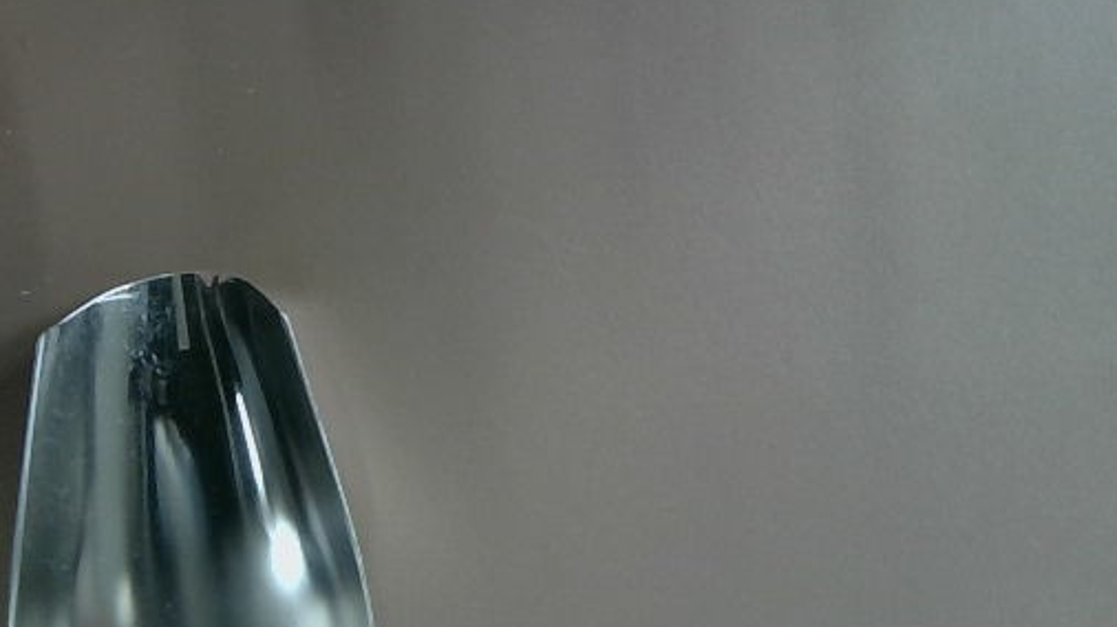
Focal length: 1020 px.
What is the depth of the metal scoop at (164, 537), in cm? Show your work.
Real span ≈ 9.3 cm
Endpoints: (14, 537), (356, 537)
Span in pixels = 356 - 14 = 342 px
Depth = focal length * real span / span in pixels = 1020 * 9.3 / 342 = 27.7 cm
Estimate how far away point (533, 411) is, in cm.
30.1
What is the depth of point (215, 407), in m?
0.287
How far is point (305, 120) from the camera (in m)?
0.295
